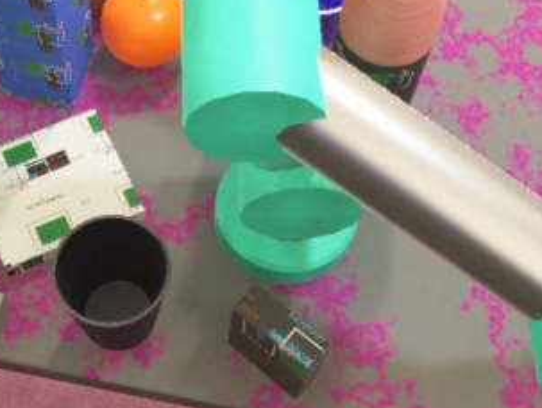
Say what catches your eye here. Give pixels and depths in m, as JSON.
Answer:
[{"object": "cup", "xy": [111, 278], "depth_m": 0.832}]

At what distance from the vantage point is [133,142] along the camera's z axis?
899 mm

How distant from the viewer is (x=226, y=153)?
25.79 inches

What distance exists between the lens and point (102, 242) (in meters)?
0.78

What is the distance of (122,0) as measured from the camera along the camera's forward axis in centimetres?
87.8

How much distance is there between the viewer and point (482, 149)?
0.92m

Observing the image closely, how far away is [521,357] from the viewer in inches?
33.16

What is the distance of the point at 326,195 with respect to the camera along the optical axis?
721 millimetres
